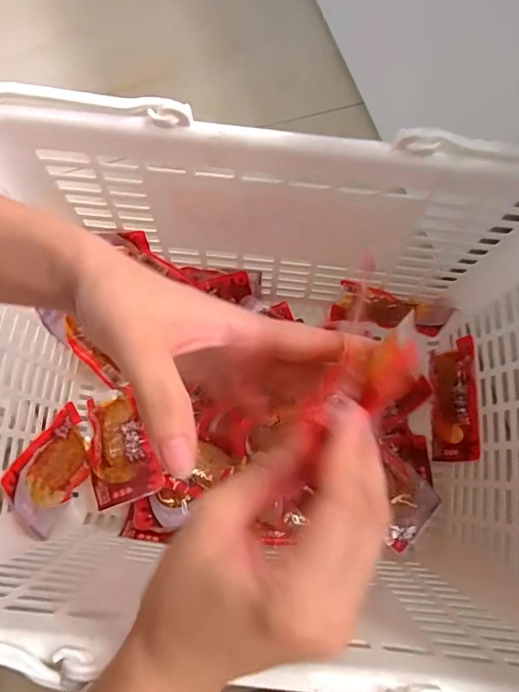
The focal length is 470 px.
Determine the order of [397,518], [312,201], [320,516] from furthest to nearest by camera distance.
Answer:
[397,518], [312,201], [320,516]

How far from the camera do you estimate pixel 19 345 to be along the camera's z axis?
367 mm

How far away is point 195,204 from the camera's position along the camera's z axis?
0.365 metres

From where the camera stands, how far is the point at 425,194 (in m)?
0.325

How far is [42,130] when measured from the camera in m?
0.313

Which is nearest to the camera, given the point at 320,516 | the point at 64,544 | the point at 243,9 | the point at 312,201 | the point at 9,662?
the point at 320,516

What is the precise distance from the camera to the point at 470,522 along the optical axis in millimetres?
402

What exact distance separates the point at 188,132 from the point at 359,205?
13.1 cm

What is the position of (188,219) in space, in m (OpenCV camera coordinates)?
(-0.057, -0.102, 0.381)

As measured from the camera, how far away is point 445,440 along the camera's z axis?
0.450m

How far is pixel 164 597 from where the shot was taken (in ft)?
0.620

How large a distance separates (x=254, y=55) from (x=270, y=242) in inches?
14.91

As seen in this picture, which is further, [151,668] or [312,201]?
[312,201]

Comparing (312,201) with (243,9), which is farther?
(243,9)

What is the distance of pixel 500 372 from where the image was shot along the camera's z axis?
392 millimetres

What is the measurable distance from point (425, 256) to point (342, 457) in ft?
0.879

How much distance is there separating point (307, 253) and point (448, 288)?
0.136 meters

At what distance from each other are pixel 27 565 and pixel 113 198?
0.926 feet

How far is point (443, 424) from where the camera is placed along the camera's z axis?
455 millimetres

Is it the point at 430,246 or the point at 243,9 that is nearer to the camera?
the point at 430,246

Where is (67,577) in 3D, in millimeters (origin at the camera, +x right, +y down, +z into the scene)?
(-153, 185, 378)

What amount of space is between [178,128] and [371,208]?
14.7cm

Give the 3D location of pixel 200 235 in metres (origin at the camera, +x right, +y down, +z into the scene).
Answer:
(-0.050, -0.092, 0.398)
